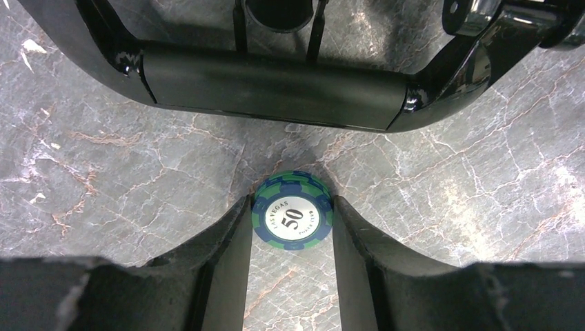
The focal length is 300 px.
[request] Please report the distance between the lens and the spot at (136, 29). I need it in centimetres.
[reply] 11.3
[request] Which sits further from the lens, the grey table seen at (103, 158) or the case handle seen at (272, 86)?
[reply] grey table
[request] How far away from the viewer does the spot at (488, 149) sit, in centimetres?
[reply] 14.1
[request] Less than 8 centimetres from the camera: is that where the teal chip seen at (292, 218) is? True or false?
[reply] false
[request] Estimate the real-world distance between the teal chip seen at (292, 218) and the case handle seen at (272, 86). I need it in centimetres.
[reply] 6.6
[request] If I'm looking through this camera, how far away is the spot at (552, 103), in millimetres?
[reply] 131
